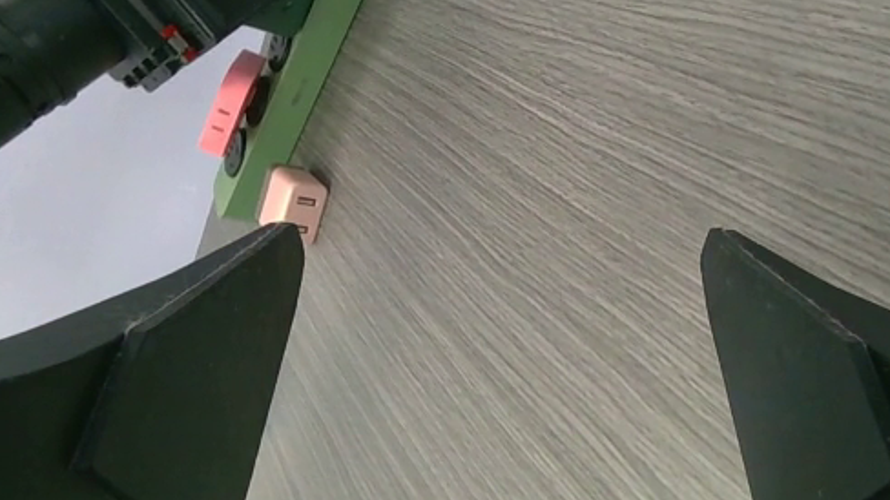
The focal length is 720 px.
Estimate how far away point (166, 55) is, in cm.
36.4
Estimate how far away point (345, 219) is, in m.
0.416
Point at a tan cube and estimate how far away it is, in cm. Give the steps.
Position in the image: (296, 194)
Edges: (264, 195), (322, 211)
Span in pixels = √((322 − 264)² + (211 − 195)²) = 60 px
Real span ≈ 3.7 cm
Distance from the camera = focal length × real span / span in pixels = 720 × 3.7 / 60 = 44.4 cm
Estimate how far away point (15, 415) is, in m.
0.065
